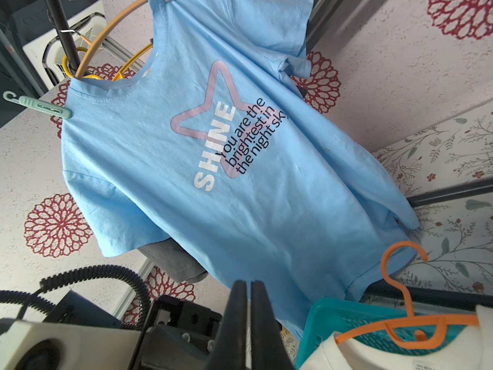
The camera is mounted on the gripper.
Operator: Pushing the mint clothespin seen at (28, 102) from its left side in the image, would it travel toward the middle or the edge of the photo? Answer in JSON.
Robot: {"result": "the middle"}
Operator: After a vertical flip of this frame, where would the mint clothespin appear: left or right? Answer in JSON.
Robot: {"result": "left"}
